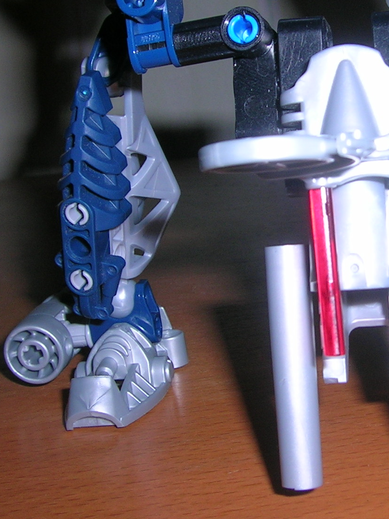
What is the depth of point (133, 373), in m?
0.202
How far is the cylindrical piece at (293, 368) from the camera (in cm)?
14.7
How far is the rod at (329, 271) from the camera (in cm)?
14.6
